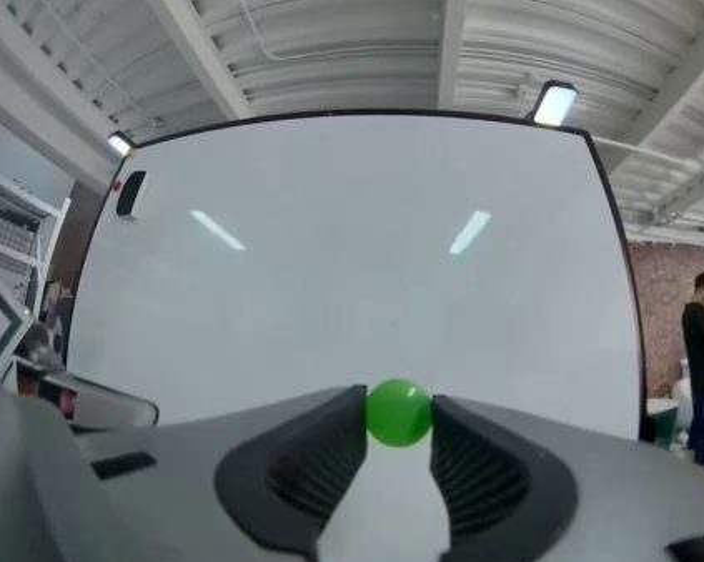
Find the distance between the small green round magnet at pixel column 400, row 409 and the camera. (in inches)

Approx. 3.9 inches

What's the camera depth reading for the spot at column 596, row 173, in inches?

Approx. 13.0 inches

does the camera sit more than 40 inches from the spot at column 212, row 308
Return a boolean.

False

what is distance of the spot at column 295, row 42 to the camera
(in inches)

Approx. 48.6 inches

how far the spot at column 315, row 142 from the spot at column 295, row 42
(in inches)

Approx. 59.4 inches

Along the viewing direction, how far away is the spot at column 278, row 325, in inches?

Approx. 14.6 inches

How far does the camera sit from the spot at column 165, row 271, in inches?

Approx. 17.3 inches

what's the real distance the small green round magnet at pixel column 400, row 409 to the spot at column 278, row 325
(in inches)

Approx. 11.8 inches

